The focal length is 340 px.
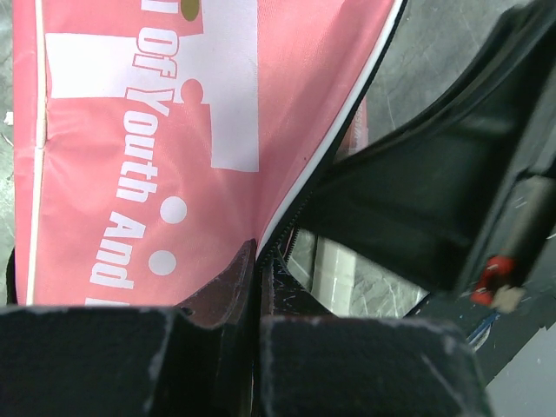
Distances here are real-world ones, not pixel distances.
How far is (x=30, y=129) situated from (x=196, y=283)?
0.360 ft

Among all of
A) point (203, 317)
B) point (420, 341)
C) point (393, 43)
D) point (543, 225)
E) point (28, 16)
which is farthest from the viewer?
point (393, 43)

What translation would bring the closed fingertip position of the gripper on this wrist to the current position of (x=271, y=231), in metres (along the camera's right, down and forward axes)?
(0.004, -0.010, -0.023)

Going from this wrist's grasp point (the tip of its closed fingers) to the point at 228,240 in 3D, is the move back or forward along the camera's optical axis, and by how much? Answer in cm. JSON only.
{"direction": "forward", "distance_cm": 2.8}

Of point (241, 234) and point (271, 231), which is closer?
point (271, 231)

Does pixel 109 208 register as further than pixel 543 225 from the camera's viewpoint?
Yes

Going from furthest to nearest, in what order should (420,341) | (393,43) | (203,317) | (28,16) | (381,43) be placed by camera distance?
(393,43) > (28,16) > (381,43) > (203,317) > (420,341)

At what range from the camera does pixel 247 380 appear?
75 mm

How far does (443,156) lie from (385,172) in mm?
21

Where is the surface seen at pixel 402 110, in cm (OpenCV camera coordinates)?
(8.7, -6.9, 23.5)

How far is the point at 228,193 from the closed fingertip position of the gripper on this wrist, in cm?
4.3

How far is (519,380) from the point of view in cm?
31.6

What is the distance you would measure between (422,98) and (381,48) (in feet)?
0.416

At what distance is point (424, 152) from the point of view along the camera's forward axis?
0.122 metres

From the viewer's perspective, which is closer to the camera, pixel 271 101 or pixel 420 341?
pixel 420 341

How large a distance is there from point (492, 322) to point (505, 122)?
0.252 meters

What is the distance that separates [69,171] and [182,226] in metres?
0.061

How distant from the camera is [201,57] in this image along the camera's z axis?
0.172 m

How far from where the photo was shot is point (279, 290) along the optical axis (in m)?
0.092

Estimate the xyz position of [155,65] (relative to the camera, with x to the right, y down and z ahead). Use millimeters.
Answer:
(-61, -73, 170)

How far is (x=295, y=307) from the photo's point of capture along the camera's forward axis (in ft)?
0.265

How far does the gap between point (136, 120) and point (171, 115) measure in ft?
0.057

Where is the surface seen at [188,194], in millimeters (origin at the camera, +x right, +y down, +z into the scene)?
(-46, -9, 178)

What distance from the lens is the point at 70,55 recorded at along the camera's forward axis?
0.162 m

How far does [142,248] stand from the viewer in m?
0.175

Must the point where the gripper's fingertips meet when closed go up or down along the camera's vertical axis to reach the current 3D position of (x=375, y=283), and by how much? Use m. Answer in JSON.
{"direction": "down", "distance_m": 0.036}

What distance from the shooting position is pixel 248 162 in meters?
0.174
